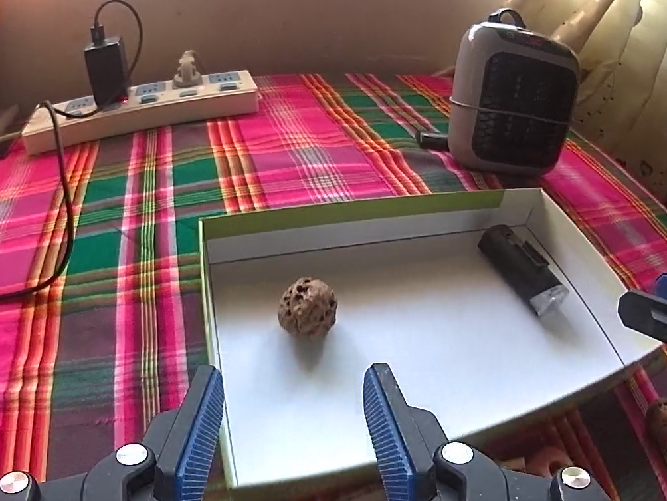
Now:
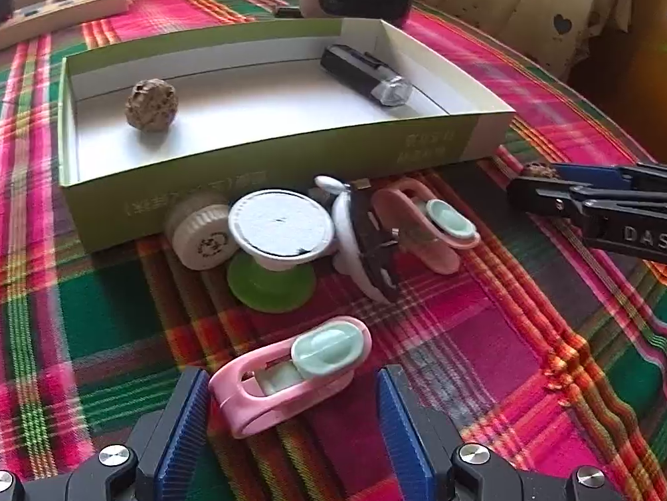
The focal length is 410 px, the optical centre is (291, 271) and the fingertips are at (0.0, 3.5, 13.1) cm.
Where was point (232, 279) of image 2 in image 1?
out of view
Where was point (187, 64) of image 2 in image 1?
[340, 235]
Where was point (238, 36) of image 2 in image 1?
[395, 208]
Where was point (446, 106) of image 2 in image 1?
[595, 311]
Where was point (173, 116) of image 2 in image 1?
[333, 324]
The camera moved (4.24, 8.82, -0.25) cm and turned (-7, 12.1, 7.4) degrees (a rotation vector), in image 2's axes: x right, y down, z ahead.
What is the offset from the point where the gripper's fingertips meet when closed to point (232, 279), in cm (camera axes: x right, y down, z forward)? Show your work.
In image 1: out of view, so can't triangulate
Depth ≈ 14.8 cm
Right of the camera = (x − centre x) × depth ÷ focal length = (232 − 291) × 14.8 ÷ 410 = -2.1 cm
Down from the camera = (y − centre y) × depth ÷ focal length = (279 − 271) × 14.8 ÷ 410 = 0.3 cm
Offset = (right, down, depth) − fingertips = (-2.1, 0.3, 14.8) − (0.0, 3.5, 13.1) = (-2.1, -3.2, 1.7) cm
Between the fingers? no
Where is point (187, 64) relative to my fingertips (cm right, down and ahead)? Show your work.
In image 1: (340, 235)
Lens distortion: too large to triangulate
Depth ≈ 24.5 cm
Right of the camera ≈ -7.0 cm
Down from the camera ≈ -13.9 cm
Offset = (right, down, depth) − fingertips = (-7.0, -13.9, 24.5) − (0.0, 3.5, 13.1) = (-7.0, -17.4, 11.4) cm
Between the fingers? no
